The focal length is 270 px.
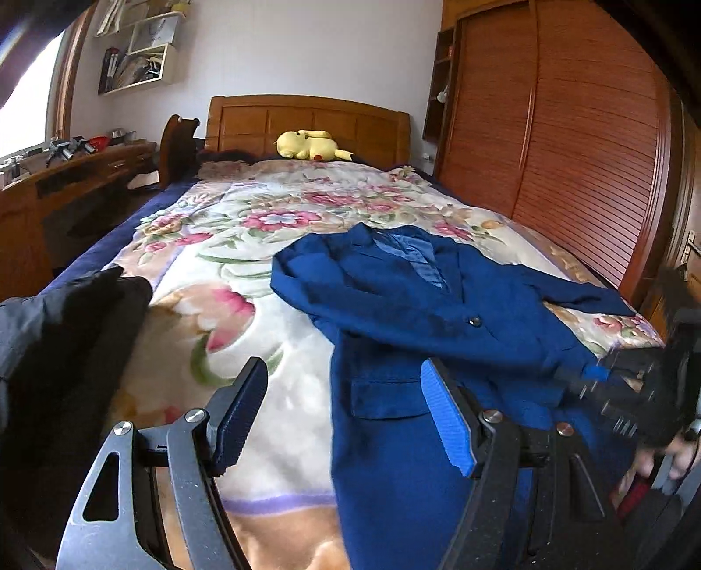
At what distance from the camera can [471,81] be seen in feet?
3.65

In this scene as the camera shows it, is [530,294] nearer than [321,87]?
Yes

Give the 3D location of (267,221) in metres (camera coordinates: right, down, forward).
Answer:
(-0.188, -0.181, 0.643)

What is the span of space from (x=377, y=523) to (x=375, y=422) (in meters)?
0.09

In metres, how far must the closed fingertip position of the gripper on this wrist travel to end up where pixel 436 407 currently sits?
0.05

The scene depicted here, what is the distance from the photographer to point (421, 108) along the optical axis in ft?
5.54

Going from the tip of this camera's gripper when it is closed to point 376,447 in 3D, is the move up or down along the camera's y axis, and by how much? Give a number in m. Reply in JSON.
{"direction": "down", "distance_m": 0.084}

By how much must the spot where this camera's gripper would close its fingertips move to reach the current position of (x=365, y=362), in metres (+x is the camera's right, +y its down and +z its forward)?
(0.023, 0.033, 0.132)

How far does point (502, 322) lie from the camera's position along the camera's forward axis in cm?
36.8

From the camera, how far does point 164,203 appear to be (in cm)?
70.0

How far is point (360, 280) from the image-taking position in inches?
15.27

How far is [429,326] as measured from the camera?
0.31 meters

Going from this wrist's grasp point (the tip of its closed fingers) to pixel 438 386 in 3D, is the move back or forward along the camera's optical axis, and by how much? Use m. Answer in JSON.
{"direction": "back", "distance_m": 0.037}

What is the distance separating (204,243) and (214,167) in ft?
3.12

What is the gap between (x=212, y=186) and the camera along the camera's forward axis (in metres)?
0.93

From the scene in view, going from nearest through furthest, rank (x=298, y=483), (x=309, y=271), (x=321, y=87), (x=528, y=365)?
(x=298, y=483), (x=528, y=365), (x=309, y=271), (x=321, y=87)

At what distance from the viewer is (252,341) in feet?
0.94

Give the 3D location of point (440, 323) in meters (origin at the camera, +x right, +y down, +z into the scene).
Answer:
(0.124, 0.038, 0.330)

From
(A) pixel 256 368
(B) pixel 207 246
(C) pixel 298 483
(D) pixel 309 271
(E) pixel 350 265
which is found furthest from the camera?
(B) pixel 207 246

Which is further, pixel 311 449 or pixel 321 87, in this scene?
pixel 321 87

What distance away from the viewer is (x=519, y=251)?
66.4 centimetres

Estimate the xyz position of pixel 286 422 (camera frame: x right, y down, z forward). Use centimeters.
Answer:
(-4.8, 10.8, 20.8)

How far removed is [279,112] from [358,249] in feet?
4.84

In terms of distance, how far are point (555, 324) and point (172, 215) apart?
3.059ft

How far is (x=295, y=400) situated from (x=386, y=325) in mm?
125

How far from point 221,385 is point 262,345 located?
2.68 inches
